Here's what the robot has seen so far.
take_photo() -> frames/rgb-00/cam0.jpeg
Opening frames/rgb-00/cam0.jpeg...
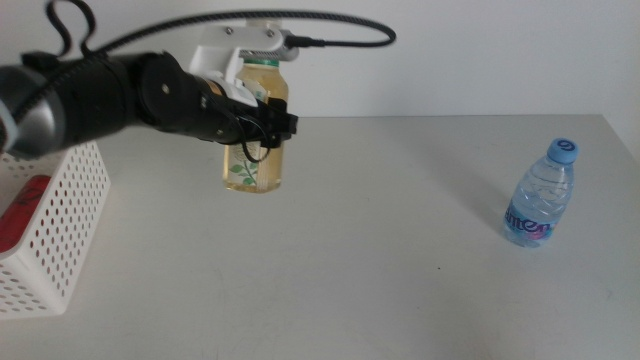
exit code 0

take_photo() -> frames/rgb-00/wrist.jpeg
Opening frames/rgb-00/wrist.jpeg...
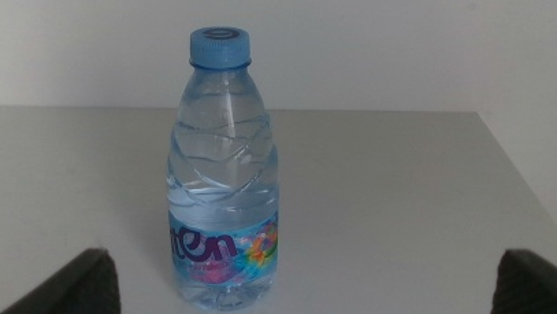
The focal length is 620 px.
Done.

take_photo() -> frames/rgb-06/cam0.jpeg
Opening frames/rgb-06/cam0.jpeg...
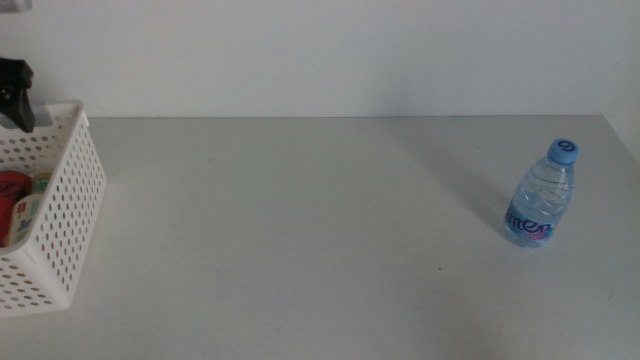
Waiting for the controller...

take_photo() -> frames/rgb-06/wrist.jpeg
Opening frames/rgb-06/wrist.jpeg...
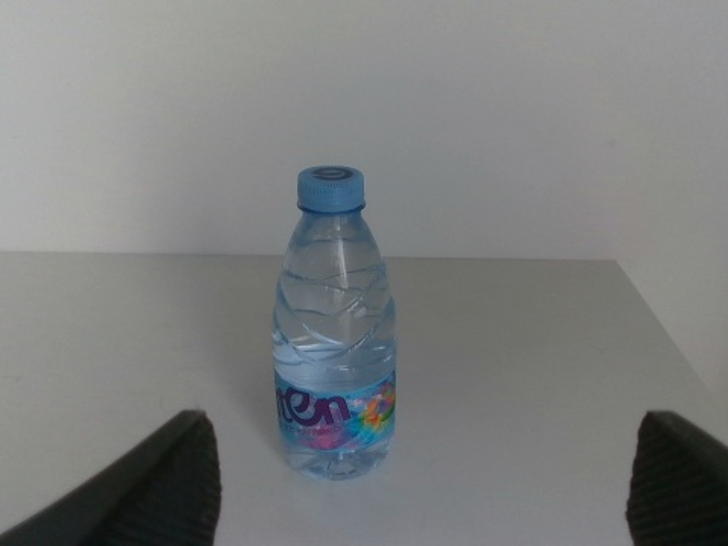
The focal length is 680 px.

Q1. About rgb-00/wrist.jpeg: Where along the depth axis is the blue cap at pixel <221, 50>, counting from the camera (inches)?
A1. The distance between the lens and the blue cap at pixel <221, 50> is 12.5 inches.

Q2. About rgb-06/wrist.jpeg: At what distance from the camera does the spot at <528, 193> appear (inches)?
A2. Along the camera's viewing axis, the spot at <528, 193> is 24.8 inches out.

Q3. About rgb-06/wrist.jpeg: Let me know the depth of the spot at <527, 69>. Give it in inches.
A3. The spot at <527, 69> has a depth from the camera of 22.8 inches.

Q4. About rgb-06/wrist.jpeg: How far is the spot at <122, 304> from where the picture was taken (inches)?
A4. The spot at <122, 304> sits 22.5 inches from the camera.

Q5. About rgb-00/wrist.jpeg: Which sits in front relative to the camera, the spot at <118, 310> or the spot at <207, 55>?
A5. Weighing the spot at <118, 310> against the spot at <207, 55> for camera distance, the nearer is the spot at <118, 310>.

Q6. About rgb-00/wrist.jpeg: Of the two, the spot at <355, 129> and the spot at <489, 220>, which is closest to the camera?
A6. Comparing the spot at <355, 129> and the spot at <489, 220>, the smaller distance from the camera belongs to the spot at <489, 220>.

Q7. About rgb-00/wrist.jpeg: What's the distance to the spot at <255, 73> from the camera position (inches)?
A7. The estimated depth of the spot at <255, 73> from the camera is 25.3 inches.

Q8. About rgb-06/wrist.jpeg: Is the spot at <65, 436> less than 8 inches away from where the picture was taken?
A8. No.

